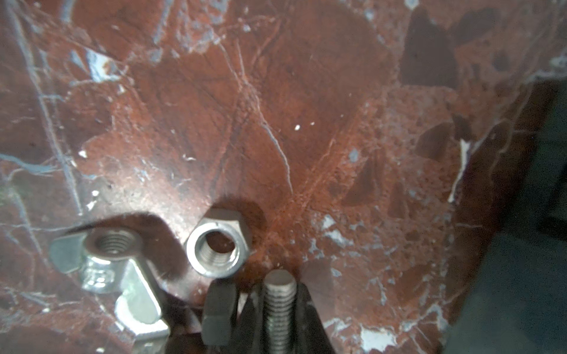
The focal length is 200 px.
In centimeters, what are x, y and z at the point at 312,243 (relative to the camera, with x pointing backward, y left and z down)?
(-9.4, -1.7, 2.9)

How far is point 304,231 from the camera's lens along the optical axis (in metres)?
0.093

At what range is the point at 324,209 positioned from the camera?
0.299ft

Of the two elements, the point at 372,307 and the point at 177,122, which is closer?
the point at 177,122

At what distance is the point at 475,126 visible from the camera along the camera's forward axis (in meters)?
0.087

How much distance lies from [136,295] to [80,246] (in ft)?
0.098

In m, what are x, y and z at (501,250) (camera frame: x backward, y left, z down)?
(-0.091, -0.102, 0.031)

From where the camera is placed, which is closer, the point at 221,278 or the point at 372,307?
the point at 221,278

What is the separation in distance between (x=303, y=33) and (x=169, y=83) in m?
0.055

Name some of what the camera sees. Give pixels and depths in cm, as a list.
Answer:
- screw [280, 294]: 8.4 cm
- black nut [219, 309]: 7.8 cm

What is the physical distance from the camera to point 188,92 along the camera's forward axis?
0.258ft

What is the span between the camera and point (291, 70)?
3.11 inches

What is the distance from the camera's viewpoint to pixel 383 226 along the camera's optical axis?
0.095m

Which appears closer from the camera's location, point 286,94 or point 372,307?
point 286,94

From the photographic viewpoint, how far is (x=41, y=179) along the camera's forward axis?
0.270 ft

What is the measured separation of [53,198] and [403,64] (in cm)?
15.4

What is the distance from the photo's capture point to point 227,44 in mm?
76
